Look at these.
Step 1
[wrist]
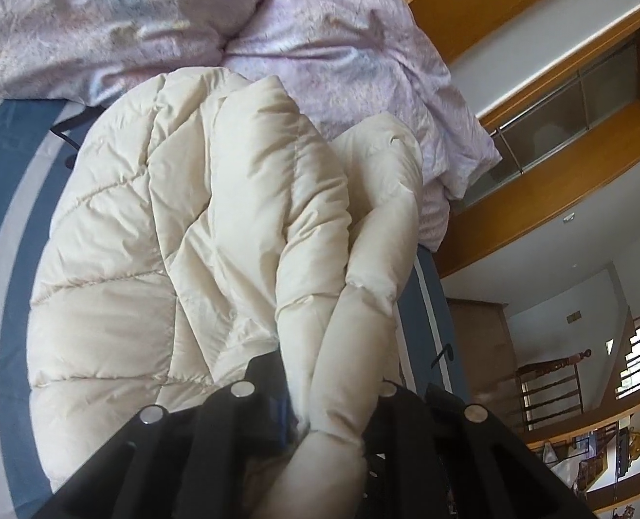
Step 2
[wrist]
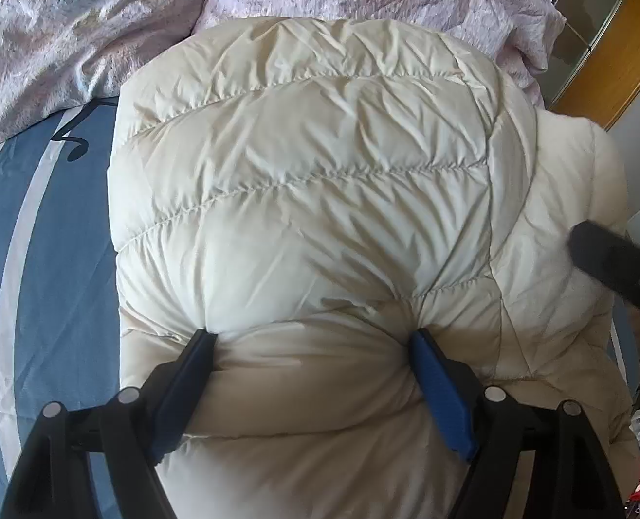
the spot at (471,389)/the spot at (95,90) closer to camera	spot at (471,389)
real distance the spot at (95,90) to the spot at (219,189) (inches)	11.6
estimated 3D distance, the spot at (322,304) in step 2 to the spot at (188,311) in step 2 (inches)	1.8
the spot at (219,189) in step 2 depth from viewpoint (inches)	3.5
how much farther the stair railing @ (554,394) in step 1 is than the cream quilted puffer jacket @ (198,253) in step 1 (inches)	91.8
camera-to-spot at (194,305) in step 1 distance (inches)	5.1
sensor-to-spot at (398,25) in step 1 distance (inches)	11.3
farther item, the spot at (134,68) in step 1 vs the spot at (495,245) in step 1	spot at (495,245) in step 1
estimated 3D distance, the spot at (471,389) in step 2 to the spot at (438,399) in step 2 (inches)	0.5
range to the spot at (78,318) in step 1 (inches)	4.1
